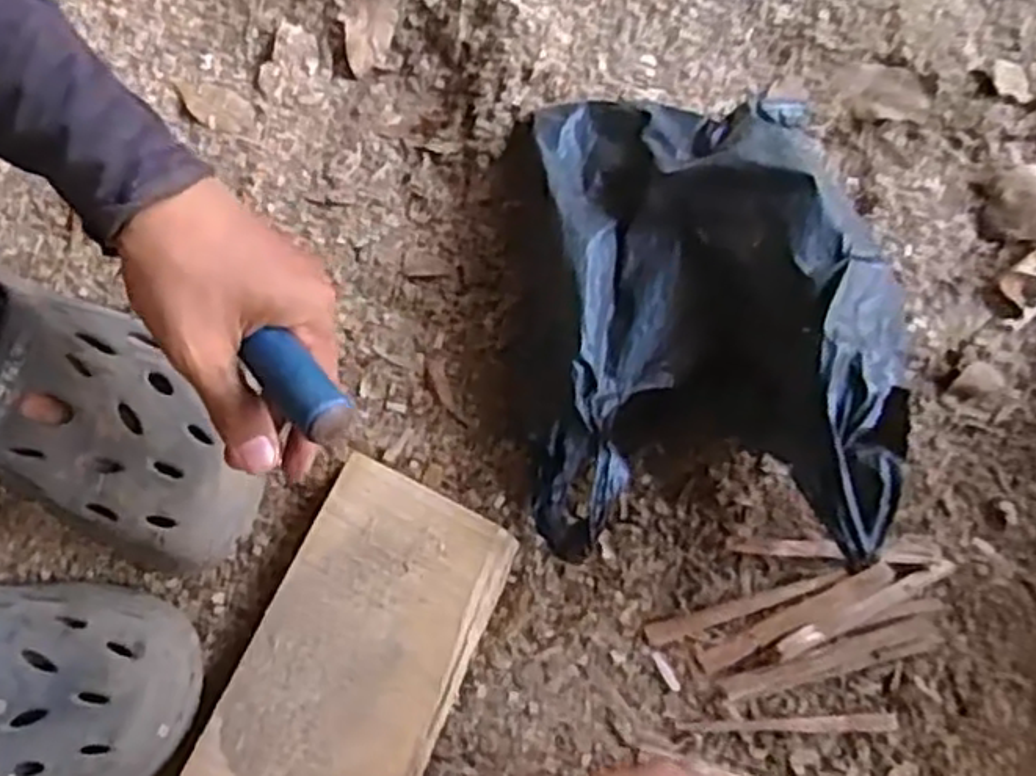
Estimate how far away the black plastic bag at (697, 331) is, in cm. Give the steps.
Endpoints: (582, 102), (582, 558)
Physical size ≈ 24.7 cm
Size in pixels = 558 - 102 = 456 px
Focal length ≈ 910 px
Depth = focal length · physical size / size in pixels = 910 · 24.7 / 456 = 49.3 cm
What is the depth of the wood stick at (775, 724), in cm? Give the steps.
Endpoints: (677, 727), (898, 721)
Physical size ≈ 11.9 cm
Size in pixels = √((898 - 677)² + (727 - 721)²) = 221 px
Depth = focal length · physical size / size in pixels = 910 · 11.9 / 221 = 49.0 cm
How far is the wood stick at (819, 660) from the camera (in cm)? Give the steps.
Endpoints: (725, 694), (937, 628)
Physical size ≈ 11.9 cm
Size in pixels = √((937 - 725)² + (694 - 628)²) = 222 px
Depth = focal length · physical size / size in pixels = 910 · 11.9 / 222 = 48.8 cm
